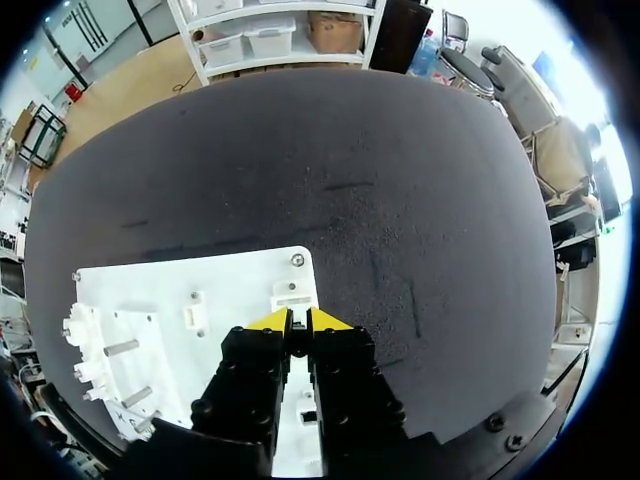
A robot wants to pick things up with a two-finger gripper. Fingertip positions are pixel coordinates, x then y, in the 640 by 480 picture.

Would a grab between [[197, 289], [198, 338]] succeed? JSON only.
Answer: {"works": true}

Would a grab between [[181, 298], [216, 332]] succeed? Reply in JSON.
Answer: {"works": true}

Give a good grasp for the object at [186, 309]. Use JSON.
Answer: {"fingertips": [[179, 309], [216, 312]]}

